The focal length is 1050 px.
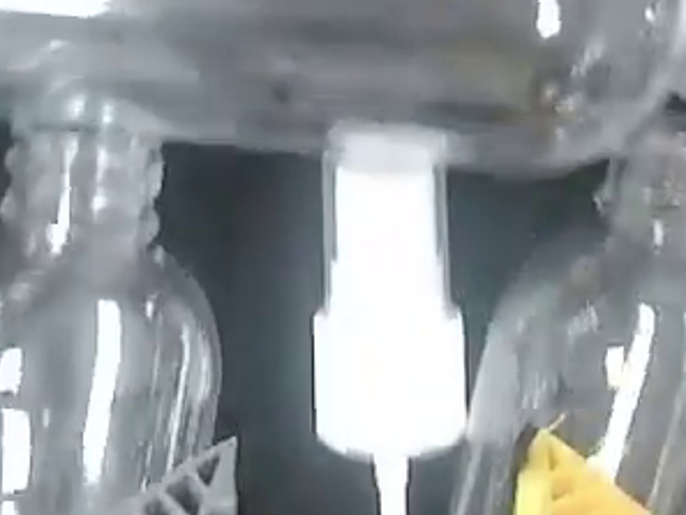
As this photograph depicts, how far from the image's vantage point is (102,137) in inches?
4.85

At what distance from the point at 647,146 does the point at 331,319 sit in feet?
0.16

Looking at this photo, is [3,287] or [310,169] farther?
[310,169]

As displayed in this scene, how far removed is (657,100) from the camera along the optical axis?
4.91 inches

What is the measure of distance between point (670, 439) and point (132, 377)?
6.9 cm

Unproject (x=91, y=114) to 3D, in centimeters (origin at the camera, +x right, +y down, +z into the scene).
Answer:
(-2.9, -1.6, 12.1)

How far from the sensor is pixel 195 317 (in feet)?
0.46

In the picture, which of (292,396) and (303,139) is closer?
(303,139)

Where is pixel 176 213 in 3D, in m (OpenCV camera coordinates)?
(-0.025, -0.007, 0.159)

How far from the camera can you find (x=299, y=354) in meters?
0.17

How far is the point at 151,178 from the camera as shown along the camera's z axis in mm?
130

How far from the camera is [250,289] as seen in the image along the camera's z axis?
162mm

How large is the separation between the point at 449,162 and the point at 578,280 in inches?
0.88

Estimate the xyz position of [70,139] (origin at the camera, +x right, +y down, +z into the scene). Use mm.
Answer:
(-31, -13, 122)

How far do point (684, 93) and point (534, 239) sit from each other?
0.132ft

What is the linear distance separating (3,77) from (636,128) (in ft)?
0.24

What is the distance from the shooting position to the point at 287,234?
15.9 centimetres

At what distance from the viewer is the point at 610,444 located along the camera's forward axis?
5.28 inches

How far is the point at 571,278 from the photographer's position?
0.440ft

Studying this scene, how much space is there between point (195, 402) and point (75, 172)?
0.117ft
